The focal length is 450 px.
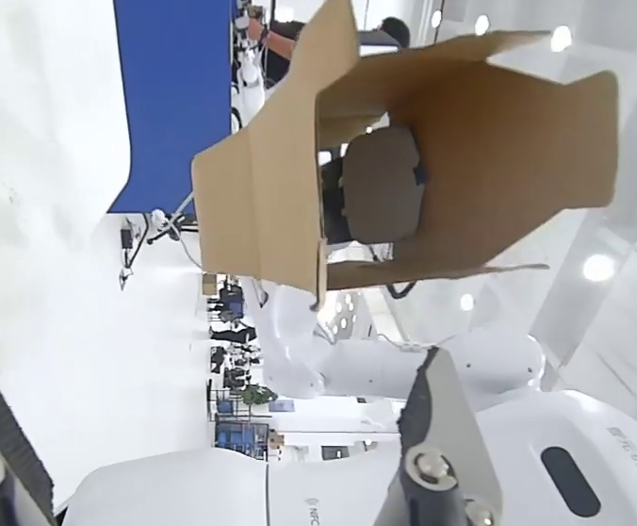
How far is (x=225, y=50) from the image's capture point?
1125mm

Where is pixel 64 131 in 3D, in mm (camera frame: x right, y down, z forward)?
(-234, -125, 410)

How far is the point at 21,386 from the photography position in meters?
1.52

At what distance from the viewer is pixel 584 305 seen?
5836 mm

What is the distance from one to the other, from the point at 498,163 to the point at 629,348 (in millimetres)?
5928

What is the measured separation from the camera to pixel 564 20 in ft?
20.39

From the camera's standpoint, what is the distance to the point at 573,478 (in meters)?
0.39

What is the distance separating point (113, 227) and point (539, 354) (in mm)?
2851

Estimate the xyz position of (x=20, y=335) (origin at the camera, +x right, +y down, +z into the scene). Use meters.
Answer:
(-0.222, 0.050, 0.302)

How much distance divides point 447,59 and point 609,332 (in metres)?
6.11

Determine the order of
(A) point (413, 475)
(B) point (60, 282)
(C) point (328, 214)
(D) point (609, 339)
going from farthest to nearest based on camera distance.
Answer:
(D) point (609, 339)
(B) point (60, 282)
(C) point (328, 214)
(A) point (413, 475)

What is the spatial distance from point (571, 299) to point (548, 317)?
32.2cm

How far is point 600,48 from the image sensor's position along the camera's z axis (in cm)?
574.8

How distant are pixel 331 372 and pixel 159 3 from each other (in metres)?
0.91

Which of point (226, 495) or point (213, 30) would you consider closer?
point (226, 495)

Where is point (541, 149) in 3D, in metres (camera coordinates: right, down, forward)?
(0.076, -0.038, 0.177)

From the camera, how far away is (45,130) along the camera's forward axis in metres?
0.37

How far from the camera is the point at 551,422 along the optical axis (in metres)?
0.44

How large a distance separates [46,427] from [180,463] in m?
1.73

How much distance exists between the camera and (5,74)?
30.5 centimetres

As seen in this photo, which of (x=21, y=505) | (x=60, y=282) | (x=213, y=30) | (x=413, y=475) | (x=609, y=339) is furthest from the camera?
(x=609, y=339)

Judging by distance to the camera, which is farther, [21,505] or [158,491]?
[158,491]

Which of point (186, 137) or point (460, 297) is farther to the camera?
point (460, 297)
